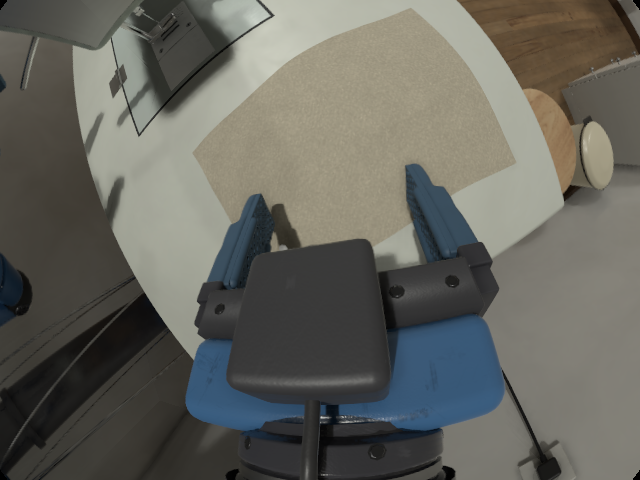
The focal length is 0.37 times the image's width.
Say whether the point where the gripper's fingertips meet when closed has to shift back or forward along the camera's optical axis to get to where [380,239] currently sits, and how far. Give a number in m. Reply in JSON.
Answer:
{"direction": "forward", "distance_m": 0.024}

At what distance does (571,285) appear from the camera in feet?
1.23

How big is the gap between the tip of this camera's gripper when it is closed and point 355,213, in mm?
30

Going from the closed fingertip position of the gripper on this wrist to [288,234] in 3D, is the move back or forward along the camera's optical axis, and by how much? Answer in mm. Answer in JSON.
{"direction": "forward", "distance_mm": 34}

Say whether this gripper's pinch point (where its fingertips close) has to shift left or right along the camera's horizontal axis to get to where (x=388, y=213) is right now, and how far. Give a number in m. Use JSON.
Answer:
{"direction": "right", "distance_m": 0.042}

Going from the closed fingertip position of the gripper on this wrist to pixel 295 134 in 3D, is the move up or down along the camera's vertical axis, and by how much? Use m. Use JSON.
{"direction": "up", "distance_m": 0.051}

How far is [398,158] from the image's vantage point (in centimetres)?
16.2

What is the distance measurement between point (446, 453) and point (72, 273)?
4.713ft

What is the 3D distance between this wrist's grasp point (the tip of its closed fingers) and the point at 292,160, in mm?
48

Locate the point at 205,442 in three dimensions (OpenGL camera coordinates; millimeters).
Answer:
(-432, -765, -590)

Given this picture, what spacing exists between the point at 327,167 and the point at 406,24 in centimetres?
14.6

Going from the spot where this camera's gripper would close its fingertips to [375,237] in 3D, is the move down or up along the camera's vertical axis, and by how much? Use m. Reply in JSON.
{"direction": "down", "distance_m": 0.028}

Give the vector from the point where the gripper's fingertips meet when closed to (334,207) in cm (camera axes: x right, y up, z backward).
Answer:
(0.1, -0.5, -2.3)

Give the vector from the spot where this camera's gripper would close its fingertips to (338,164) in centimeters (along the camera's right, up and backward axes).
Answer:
(0.4, 2.6, -1.5)

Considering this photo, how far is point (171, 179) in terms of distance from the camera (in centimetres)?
19.4

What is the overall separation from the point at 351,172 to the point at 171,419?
4.235 feet

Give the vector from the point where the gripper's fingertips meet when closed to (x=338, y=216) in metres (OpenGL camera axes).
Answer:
(0.004, -0.012, -0.024)

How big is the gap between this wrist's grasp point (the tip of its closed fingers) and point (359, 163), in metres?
0.04

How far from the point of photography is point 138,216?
0.21 metres

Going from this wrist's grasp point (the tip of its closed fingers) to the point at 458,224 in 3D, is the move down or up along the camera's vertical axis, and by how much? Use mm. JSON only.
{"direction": "down", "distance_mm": 23}
